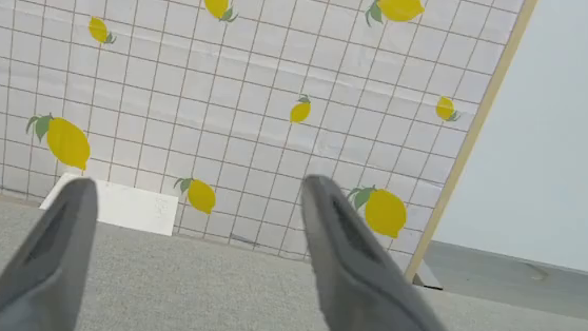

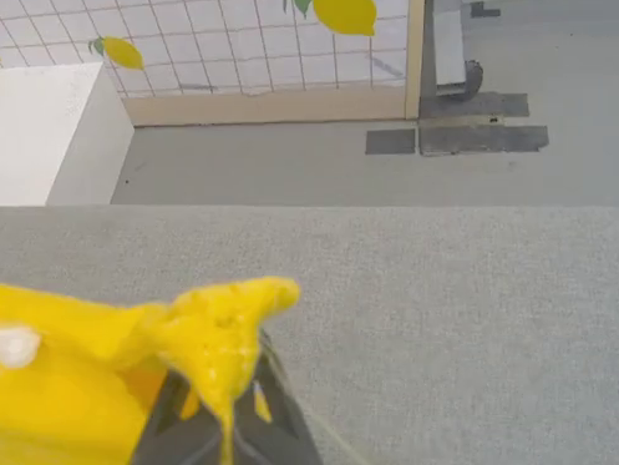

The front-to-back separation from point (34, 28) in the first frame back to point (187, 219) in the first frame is 0.186 metres.
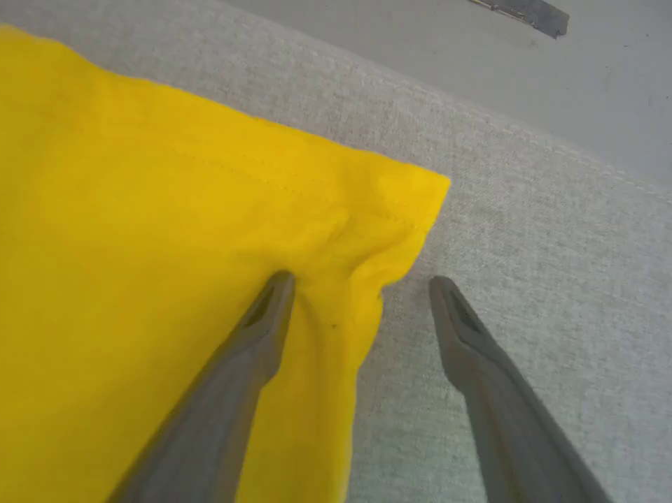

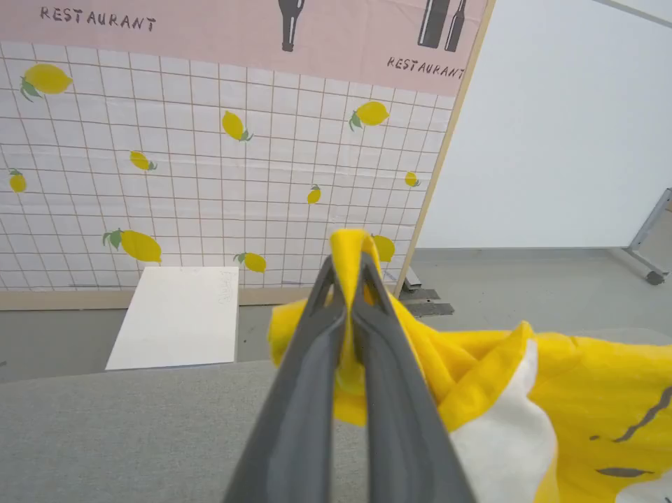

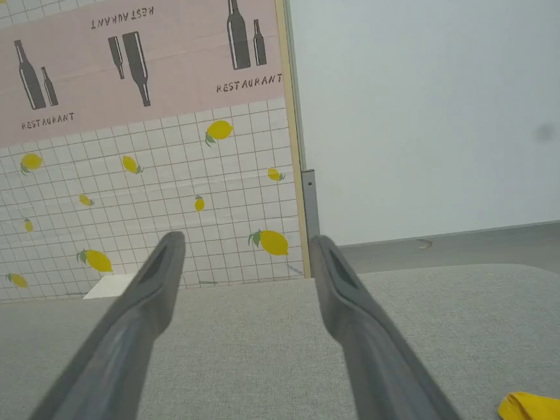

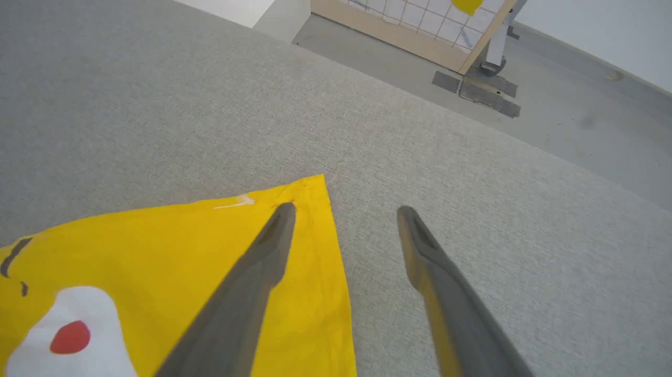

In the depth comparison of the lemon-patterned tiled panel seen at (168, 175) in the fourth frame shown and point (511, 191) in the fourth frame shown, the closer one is the lemon-patterned tiled panel seen at (168, 175) in the fourth frame shown.
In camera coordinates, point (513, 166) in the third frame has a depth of 0.129 metres.
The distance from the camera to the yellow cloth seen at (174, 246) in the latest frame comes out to 0.183 metres.
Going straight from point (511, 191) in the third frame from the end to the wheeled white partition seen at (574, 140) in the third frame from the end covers 0.249 metres.
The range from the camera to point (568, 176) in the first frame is 1.265 metres.
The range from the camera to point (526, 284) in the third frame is 0.124 metres.
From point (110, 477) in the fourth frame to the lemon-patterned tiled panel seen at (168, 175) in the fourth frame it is 0.579 metres.
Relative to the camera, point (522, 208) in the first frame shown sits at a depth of 1.287 metres.
